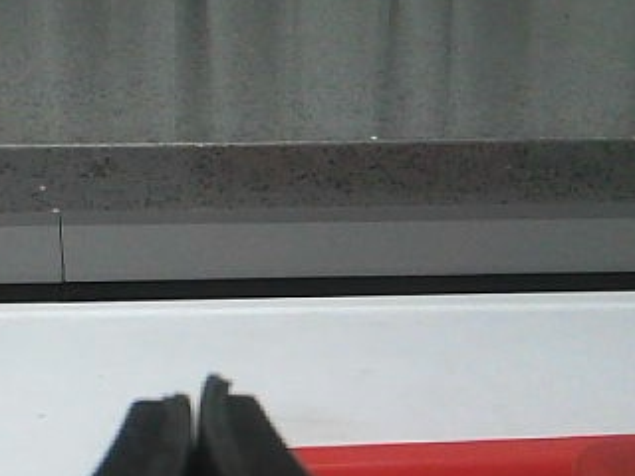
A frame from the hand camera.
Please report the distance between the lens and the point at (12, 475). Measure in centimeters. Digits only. 41.1
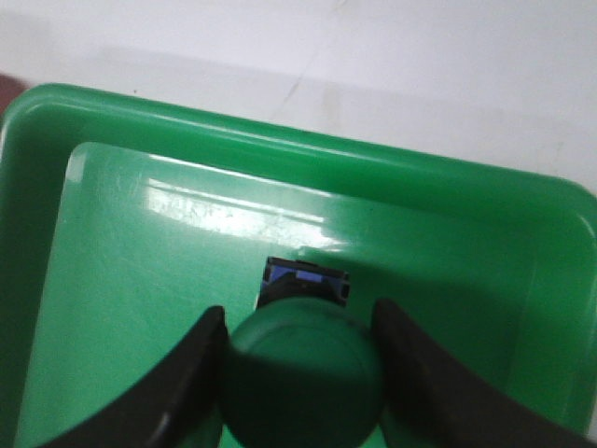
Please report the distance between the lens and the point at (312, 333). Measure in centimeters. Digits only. 9.0
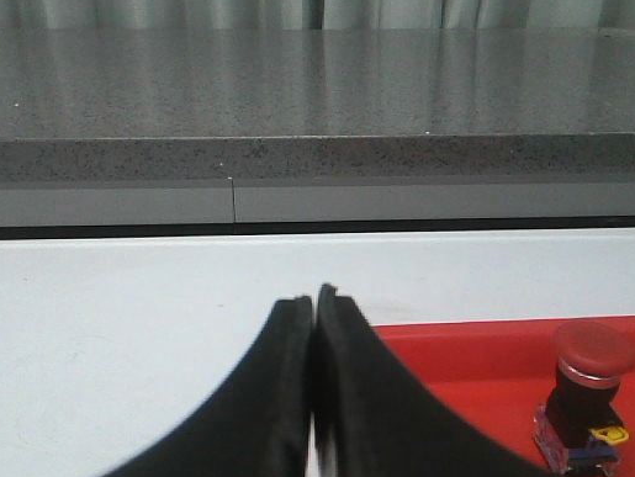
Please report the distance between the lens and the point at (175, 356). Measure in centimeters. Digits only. 41.8
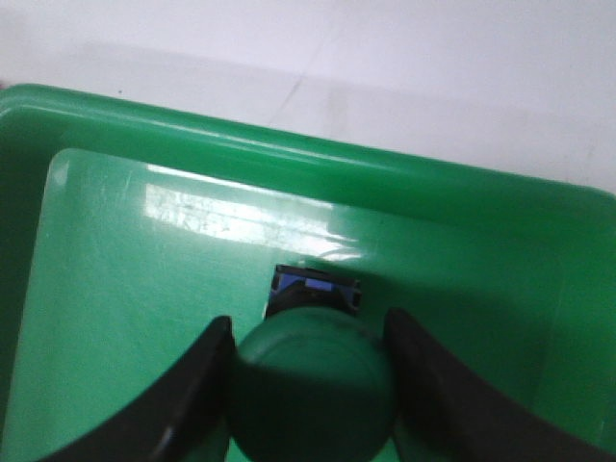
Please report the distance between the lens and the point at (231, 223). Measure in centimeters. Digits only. 19.6
